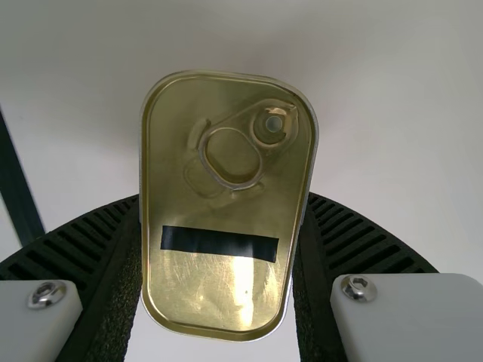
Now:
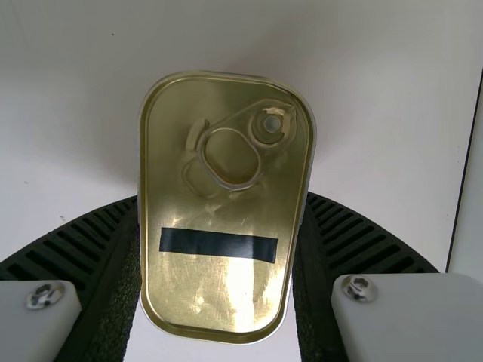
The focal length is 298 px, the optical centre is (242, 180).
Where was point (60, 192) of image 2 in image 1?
hidden
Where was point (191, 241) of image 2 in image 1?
moved
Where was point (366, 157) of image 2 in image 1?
[433, 100]
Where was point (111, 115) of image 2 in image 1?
hidden
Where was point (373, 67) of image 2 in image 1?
[432, 16]
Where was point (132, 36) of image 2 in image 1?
[227, 16]
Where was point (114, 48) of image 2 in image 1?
[214, 27]
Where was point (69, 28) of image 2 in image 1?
[180, 15]
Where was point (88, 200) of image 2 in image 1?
hidden
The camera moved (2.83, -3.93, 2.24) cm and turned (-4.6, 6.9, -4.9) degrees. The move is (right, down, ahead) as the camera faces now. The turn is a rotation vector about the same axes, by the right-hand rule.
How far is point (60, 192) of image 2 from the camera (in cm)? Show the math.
In image 1: hidden, so can't triangulate
Depth ~ 13.9 cm
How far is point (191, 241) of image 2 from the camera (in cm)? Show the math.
In image 1: it moved, so can't triangulate
Depth ~ 9.5 cm
